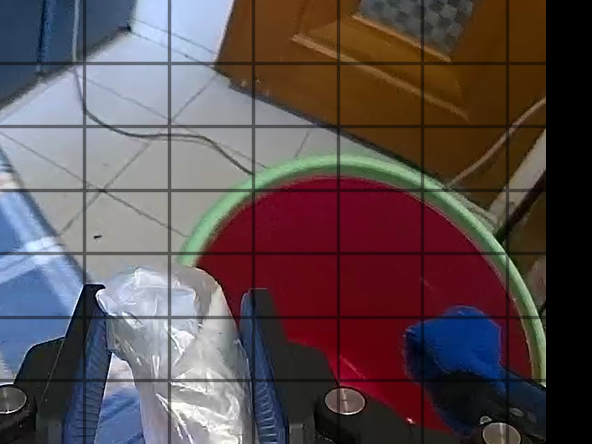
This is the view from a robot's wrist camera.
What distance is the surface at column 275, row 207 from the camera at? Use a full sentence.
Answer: Along the camera's viewing axis, the surface at column 275, row 207 is 0.350 metres out.
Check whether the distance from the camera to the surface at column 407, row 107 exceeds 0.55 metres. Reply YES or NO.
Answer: YES
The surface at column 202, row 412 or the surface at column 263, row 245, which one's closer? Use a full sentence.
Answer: Between the surface at column 263, row 245 and the surface at column 202, row 412, the lens is nearest to the surface at column 202, row 412.
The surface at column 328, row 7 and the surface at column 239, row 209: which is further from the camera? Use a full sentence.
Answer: Between the surface at column 239, row 209 and the surface at column 328, row 7, the one that lies farther from the camera is the surface at column 328, row 7.
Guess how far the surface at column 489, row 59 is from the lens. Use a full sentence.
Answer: From where the picture was taken, the surface at column 489, row 59 is about 1.138 metres away.
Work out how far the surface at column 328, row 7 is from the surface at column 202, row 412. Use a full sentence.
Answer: The 3D distance between the surface at column 328, row 7 and the surface at column 202, row 412 comes to 1.193 metres.
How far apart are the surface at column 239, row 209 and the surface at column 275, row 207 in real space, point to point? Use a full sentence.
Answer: The surface at column 275, row 207 lies at a distance from the surface at column 239, row 209 of about 0.035 metres.
